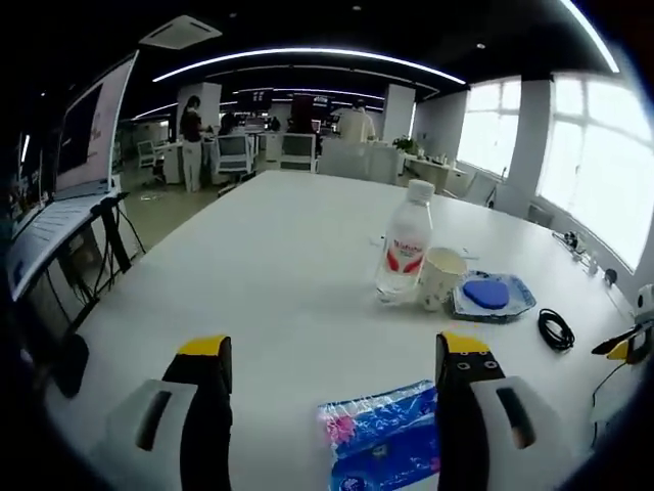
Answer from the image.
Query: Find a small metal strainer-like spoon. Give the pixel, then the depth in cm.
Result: I can't answer that: there isn't a small metal strainer-like spoon in the photo.
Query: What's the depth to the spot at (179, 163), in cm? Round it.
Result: approximately 296 cm
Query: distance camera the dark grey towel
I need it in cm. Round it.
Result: No dark grey towel in view, so I can't say.
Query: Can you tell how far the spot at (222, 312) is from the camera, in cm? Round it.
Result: approximately 25 cm
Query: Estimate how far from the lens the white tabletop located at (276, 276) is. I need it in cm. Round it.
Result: approximately 33 cm
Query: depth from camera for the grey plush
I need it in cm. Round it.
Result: This photo doesn't show any grey plush.
